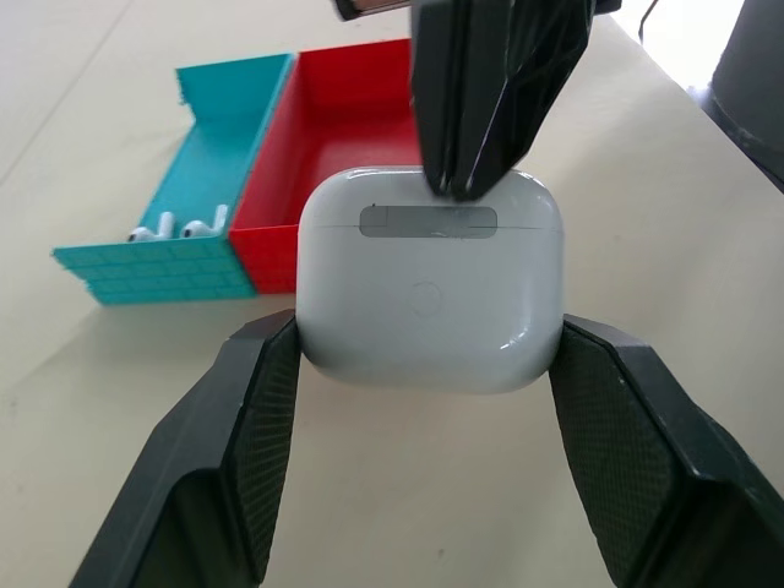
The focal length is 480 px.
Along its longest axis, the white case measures 5 centimeters.
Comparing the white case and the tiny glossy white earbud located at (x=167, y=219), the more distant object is the tiny glossy white earbud.
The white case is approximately 4 centimeters in width.
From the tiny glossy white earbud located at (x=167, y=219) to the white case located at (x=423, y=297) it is 21 centimeters.
